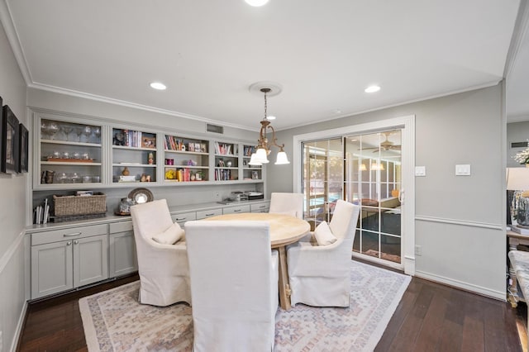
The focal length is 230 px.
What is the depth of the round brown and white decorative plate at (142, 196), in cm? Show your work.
Edges: (128, 197), (152, 193)
Physical span ≈ 35.5 cm
Span in the image = √((152 − 128)² + (197 − 193)²) = 24 px
Distance = focal length × physical span ÷ span in the image = 230 × 35.5 ÷ 24 = 340.2 cm
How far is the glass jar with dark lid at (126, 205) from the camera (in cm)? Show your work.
Edges: (126, 197), (126, 215)
Physical span ≈ 23.3 cm
Span in the image = 215 − 197 = 18 px
Distance = focal length × physical span ÷ span in the image = 230 × 23.3 ÷ 18 = 297.7 cm
